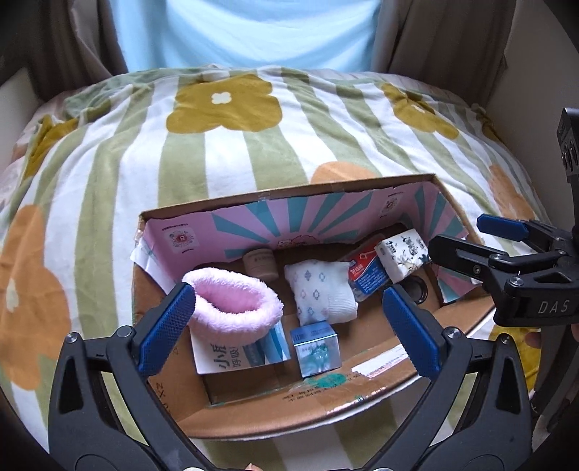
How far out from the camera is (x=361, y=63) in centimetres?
81.1

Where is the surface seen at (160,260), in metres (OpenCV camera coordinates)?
(-0.113, 0.034, 0.170)

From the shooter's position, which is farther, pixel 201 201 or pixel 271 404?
pixel 201 201

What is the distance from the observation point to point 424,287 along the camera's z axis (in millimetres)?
216

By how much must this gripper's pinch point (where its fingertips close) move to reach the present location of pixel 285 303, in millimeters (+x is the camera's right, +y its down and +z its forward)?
(-4, 50, 89)

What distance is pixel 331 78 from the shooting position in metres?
0.607

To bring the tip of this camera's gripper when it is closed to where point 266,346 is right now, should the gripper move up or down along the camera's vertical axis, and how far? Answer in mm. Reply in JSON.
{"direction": "down", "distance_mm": 75}

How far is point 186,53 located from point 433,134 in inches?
35.84

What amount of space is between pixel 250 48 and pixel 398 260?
0.918m

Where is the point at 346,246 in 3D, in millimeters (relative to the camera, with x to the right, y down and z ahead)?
(69, 30, 264)

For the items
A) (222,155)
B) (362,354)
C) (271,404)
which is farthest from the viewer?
(222,155)

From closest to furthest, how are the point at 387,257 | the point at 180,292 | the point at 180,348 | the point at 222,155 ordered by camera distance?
the point at 180,292
the point at 180,348
the point at 387,257
the point at 222,155

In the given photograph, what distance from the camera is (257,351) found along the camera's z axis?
0.168m

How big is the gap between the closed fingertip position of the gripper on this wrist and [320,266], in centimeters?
9.1

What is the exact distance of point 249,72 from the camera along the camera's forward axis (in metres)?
0.495

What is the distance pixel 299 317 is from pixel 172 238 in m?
0.142

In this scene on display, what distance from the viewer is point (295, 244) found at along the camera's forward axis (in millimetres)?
250

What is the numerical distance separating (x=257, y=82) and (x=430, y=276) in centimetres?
54.4

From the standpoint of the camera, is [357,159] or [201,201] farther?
[357,159]

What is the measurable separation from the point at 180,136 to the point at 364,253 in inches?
13.80

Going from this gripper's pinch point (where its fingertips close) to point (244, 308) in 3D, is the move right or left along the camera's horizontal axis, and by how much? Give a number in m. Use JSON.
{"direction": "left", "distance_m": 0.032}

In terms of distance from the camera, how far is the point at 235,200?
0.585ft

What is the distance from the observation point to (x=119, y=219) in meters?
0.227

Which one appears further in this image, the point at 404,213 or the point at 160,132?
the point at 160,132

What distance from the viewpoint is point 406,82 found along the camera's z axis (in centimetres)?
65.2

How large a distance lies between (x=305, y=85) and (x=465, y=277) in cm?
55.8

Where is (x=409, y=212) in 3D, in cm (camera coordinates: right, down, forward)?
(16.2, -1.2, 27.0)
